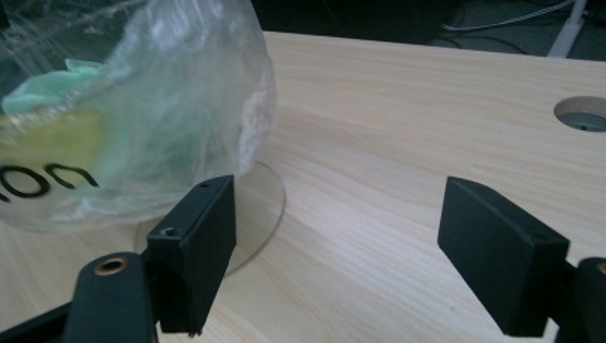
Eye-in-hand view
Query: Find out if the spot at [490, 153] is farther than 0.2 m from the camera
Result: Yes.
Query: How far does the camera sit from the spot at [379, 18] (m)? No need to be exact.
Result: 1.53 m.
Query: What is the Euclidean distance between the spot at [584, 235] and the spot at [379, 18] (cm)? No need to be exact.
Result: 154 cm.
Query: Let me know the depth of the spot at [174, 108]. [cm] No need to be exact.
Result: 16 cm.
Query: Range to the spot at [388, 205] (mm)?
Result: 251 mm.
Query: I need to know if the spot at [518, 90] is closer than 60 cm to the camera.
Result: Yes.
